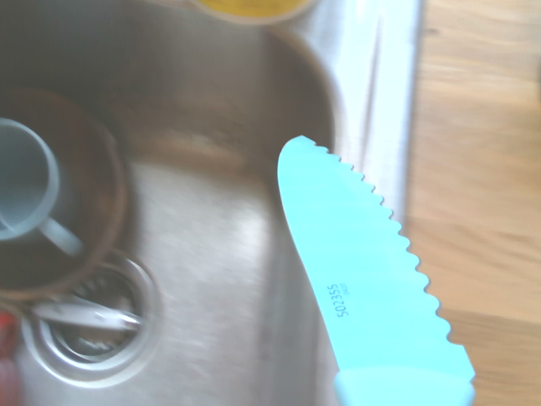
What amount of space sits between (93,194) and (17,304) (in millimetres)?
117

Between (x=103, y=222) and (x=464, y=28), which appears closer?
(x=464, y=28)

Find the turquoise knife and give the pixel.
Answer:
(372, 284)

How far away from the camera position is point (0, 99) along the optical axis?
19.19 inches

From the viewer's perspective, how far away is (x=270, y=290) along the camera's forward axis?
505mm

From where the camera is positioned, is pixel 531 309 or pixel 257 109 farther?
pixel 257 109

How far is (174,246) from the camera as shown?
51.5 cm

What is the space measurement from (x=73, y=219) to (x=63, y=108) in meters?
0.099

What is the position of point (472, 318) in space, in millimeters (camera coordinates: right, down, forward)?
(110, 63, 304)

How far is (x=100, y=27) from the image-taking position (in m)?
0.423

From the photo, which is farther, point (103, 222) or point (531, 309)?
point (103, 222)

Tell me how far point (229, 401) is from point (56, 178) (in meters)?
0.240

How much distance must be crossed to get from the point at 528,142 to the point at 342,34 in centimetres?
13.1

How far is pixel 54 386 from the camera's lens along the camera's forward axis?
486mm

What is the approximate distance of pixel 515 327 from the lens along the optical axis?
0.998 feet

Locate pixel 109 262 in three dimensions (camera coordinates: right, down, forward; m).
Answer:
(-0.149, 0.055, 0.511)

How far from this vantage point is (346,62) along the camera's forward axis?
34.7cm

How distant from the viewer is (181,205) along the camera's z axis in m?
0.522
